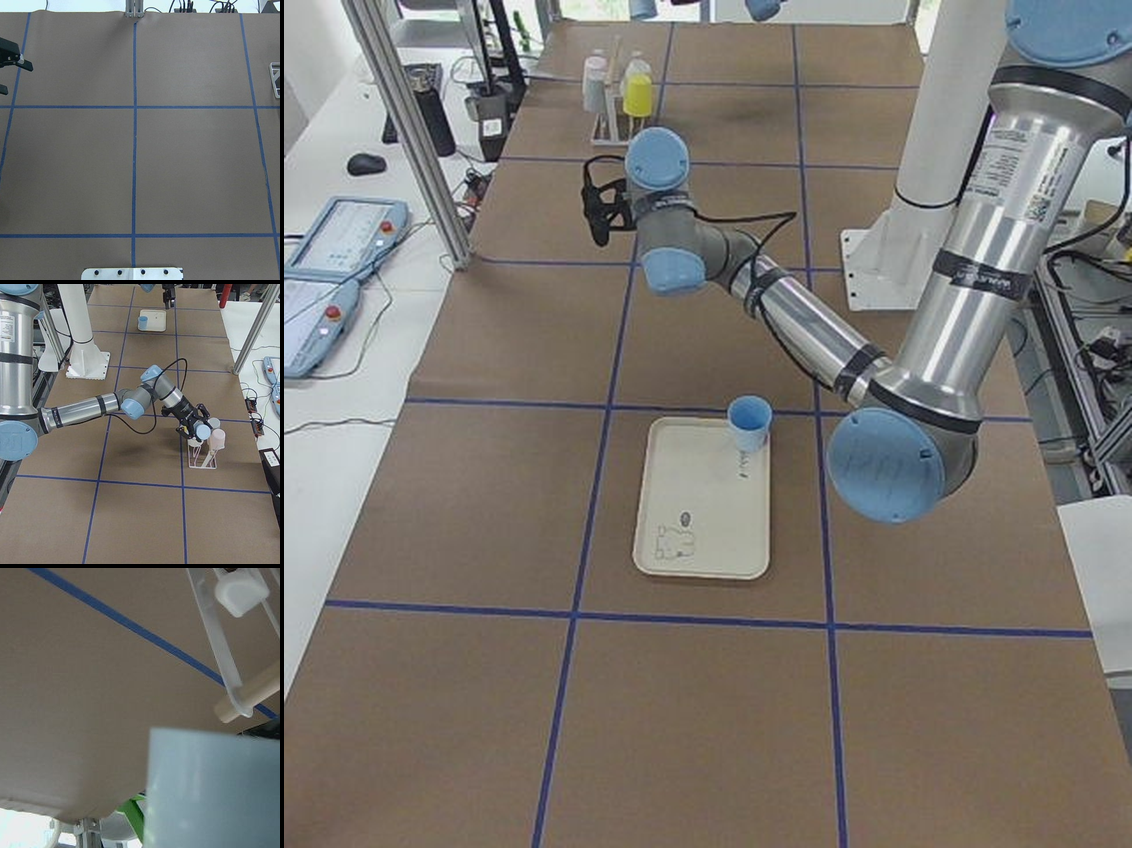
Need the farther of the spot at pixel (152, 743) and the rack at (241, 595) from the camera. rack at (241, 595)
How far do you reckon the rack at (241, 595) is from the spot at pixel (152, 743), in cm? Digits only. 9.8
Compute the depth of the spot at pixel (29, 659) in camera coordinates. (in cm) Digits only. 44.4
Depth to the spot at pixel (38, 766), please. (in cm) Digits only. 61.3
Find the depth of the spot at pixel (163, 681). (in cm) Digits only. 49.8
